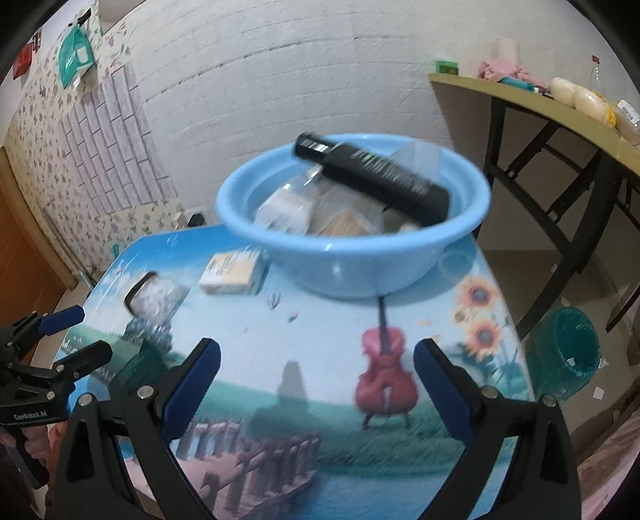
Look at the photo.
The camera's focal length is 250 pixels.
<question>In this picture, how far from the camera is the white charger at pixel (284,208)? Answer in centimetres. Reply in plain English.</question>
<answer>About 18.8 cm from the camera.</answer>
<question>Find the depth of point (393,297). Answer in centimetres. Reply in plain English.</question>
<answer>Looks like 21.7 cm.</answer>
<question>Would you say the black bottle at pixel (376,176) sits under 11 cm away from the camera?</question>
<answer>no</answer>
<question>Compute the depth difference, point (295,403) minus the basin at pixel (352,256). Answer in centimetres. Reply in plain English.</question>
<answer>About 3.0 cm.</answer>
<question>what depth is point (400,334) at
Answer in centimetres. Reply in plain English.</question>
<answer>18.8 cm.</answer>
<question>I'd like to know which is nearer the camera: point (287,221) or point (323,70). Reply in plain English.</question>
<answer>Point (287,221), I think.</answer>
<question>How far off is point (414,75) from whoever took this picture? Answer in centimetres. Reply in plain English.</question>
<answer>46.9 cm, roughly.</answer>
